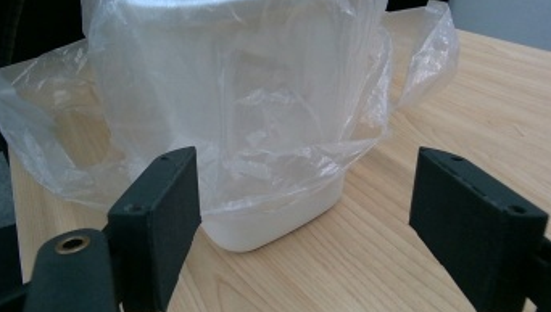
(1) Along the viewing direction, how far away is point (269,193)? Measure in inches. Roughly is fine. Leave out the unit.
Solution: 7
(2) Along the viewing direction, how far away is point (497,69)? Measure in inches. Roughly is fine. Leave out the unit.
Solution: 16
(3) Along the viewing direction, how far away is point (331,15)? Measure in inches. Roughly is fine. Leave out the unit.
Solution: 5
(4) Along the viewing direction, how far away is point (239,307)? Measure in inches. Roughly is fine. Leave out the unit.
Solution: 8
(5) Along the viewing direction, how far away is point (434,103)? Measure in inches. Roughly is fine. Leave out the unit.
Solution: 14
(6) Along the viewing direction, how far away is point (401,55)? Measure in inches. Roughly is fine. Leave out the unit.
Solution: 18
